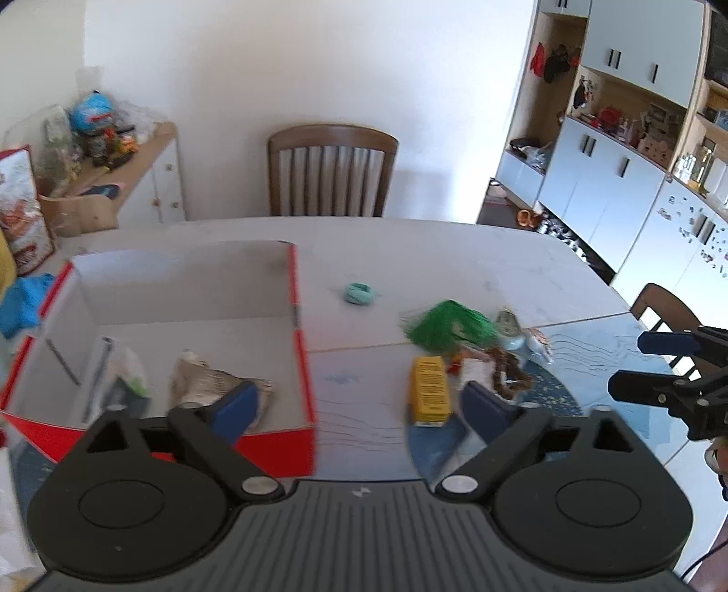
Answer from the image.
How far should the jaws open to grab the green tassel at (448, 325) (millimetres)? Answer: 65 mm
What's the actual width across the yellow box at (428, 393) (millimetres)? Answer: 39 mm
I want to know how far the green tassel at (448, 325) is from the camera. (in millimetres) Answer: 403 mm
